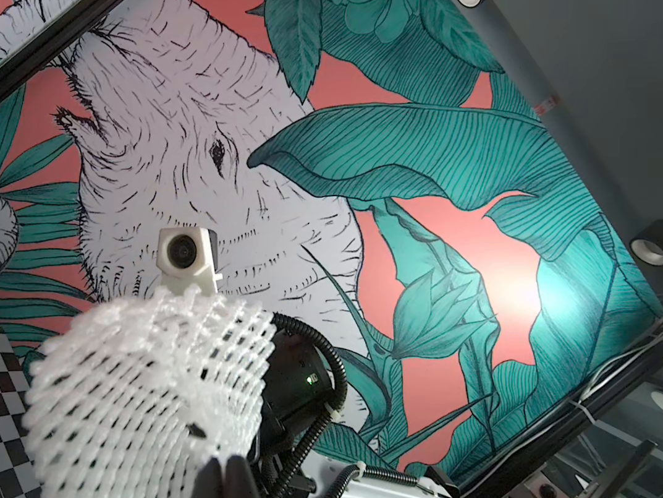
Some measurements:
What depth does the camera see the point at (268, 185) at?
71.0 centimetres.
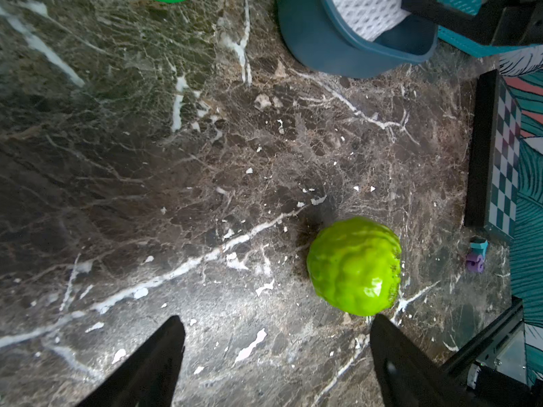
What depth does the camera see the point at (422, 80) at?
33.0 centimetres.
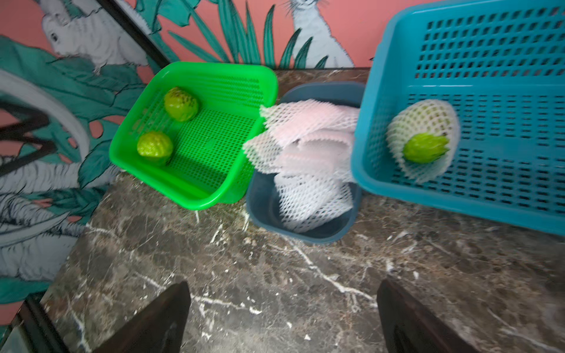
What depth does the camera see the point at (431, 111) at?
23.9 centimetres.
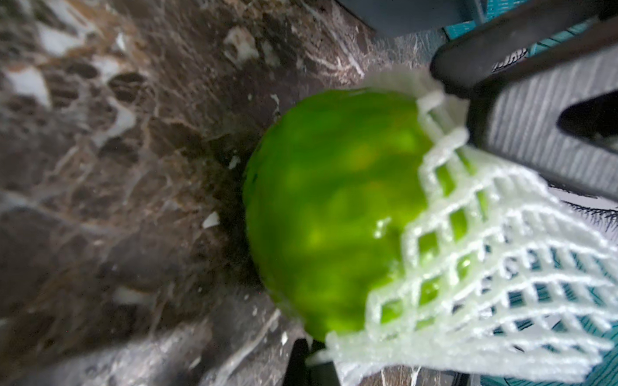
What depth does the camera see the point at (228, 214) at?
9.9 centimetres.
